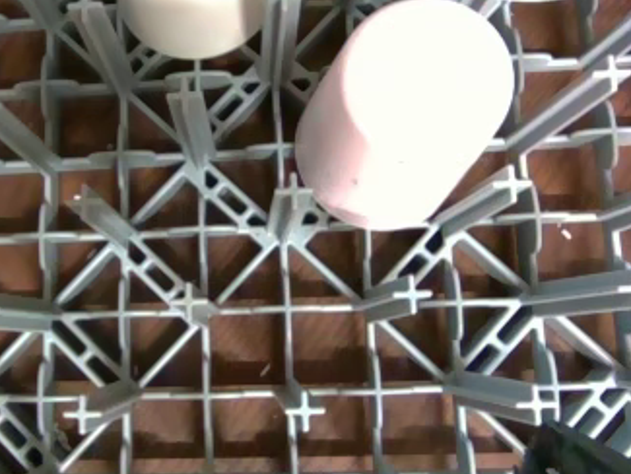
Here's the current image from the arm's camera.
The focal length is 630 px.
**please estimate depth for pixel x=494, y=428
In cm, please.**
Roughly 30.0cm.

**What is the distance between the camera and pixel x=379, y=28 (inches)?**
8.4in or so.

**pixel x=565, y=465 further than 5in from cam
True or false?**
false

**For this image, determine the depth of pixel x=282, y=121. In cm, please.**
30.7cm.

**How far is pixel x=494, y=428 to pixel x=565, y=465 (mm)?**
Best guess: 224mm.

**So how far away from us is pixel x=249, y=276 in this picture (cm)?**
About 29.6cm from the camera.

